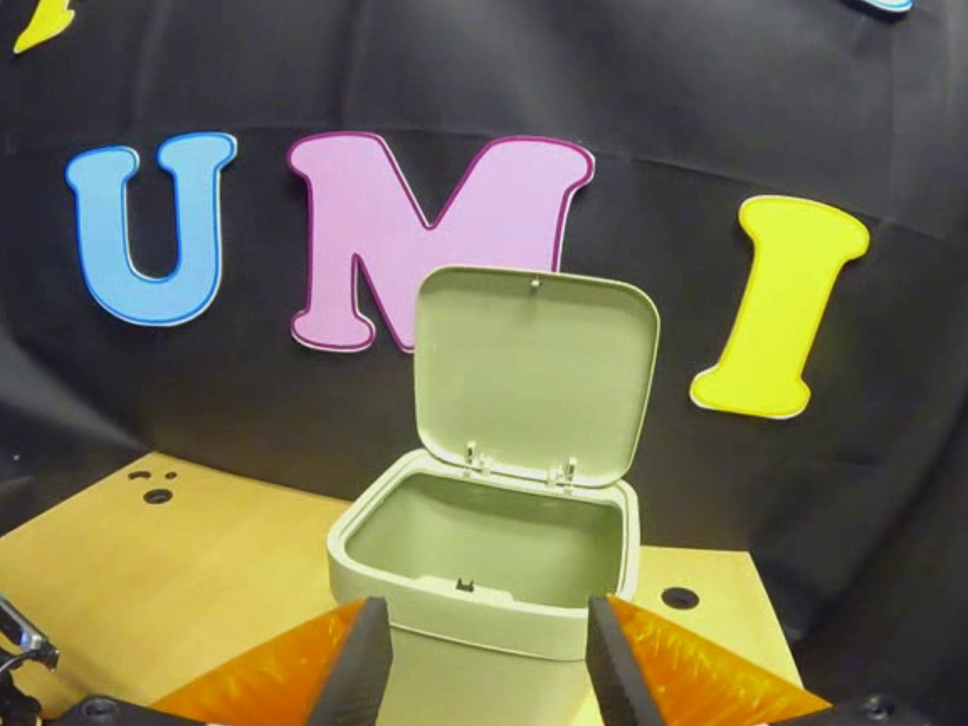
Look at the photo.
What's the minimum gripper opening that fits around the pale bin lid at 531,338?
Roughly 19.2 centimetres
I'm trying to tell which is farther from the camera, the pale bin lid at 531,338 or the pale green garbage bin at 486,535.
The pale green garbage bin
